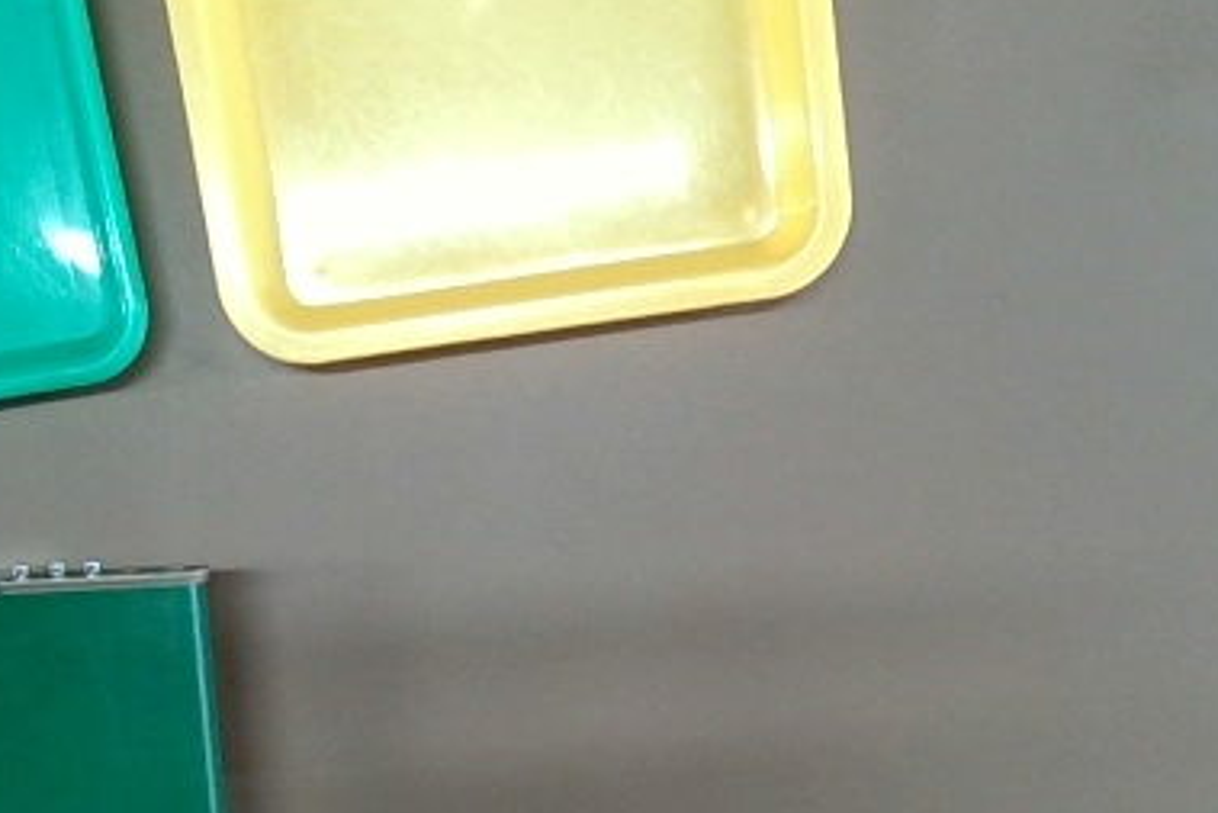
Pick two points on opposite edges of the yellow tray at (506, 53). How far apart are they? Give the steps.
Actual size ≈ 26.1 cm
Opposite edges: (186, 91), (832, 23)
Size in pixels = sqrt((832 - 186)^2 + (91 - 23)^2) = 650 px
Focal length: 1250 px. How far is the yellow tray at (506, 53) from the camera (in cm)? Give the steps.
Distance = focal length * actual size / size in pixels = 1250 * 26.1 / 650 = 50.2 cm
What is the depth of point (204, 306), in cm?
53.8
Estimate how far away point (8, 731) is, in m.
0.500
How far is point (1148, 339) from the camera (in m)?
0.540
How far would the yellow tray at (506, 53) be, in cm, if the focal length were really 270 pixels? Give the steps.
Distance = focal length * actual size / size in pixels = 270 * 26.1 / 650 = 10.8 cm
